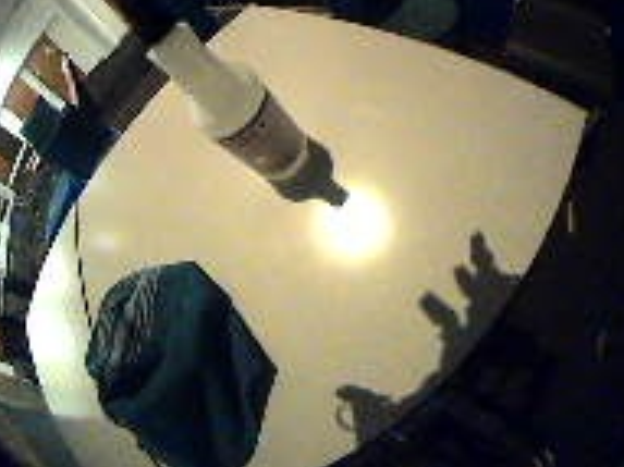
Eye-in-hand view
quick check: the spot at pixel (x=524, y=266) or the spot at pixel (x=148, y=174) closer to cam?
the spot at pixel (x=524, y=266)
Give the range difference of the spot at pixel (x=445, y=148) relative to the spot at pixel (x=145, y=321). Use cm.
about -5.1 centimetres
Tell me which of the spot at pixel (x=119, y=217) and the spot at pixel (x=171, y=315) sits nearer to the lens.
the spot at pixel (x=171, y=315)
